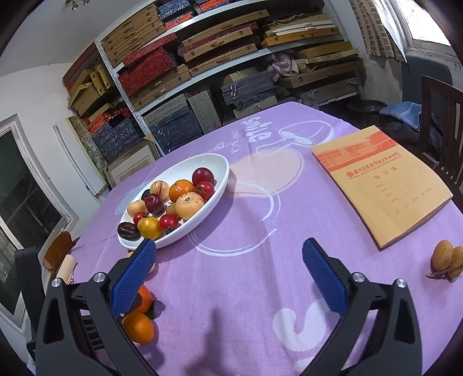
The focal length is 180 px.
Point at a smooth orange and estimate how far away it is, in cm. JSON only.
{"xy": [181, 187], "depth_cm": 29.5}
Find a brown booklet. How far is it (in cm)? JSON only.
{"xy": [372, 188], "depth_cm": 16.6}
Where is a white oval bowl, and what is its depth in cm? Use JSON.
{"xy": [216, 162], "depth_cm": 35.5}
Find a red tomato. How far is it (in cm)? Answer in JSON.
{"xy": [169, 222], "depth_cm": 25.0}
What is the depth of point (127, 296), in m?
0.07
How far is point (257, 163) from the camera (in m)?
0.34
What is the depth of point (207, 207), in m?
0.23
